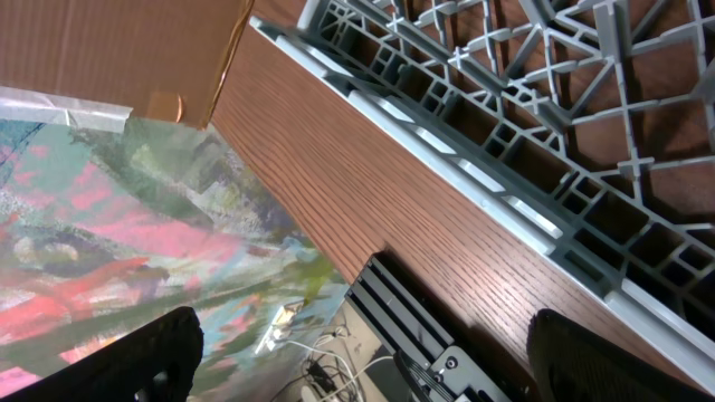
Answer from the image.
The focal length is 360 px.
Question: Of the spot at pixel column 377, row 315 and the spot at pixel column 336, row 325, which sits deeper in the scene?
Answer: The spot at pixel column 336, row 325

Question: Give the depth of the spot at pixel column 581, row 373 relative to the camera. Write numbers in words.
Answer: Seventy millimetres

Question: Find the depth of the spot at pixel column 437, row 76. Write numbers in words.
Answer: Three hundred three millimetres

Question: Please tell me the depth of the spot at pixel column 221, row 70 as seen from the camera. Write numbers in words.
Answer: Five hundred twenty millimetres

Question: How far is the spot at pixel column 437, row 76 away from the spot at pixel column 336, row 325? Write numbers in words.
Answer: One thousand four hundred thirty-nine millimetres

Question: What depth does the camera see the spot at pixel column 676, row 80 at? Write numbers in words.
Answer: Two hundred fourteen millimetres

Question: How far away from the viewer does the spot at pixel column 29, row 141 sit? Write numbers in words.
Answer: Four hundred thirty-three millimetres

